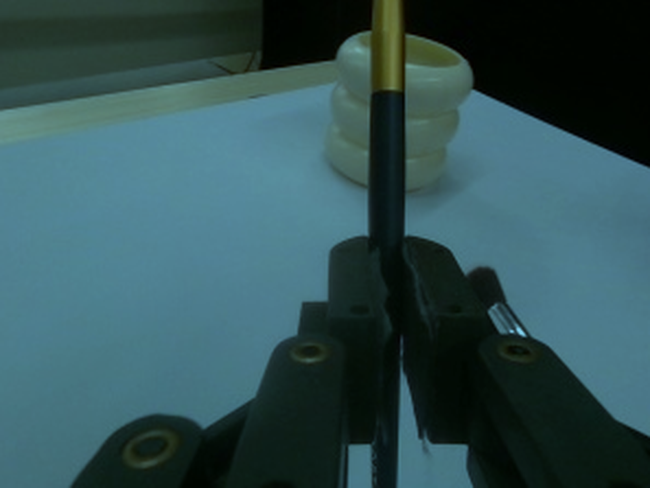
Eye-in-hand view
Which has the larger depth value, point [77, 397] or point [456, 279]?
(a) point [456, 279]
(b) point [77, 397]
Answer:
(b) point [77, 397]
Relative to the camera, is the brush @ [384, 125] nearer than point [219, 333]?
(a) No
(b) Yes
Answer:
(b) Yes
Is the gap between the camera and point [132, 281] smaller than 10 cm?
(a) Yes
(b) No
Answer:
(b) No
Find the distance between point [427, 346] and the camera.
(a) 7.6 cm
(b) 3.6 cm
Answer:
(a) 7.6 cm
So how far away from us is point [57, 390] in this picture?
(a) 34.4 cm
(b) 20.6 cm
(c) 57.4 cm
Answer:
(b) 20.6 cm
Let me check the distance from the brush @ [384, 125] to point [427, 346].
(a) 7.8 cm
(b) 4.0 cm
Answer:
(b) 4.0 cm
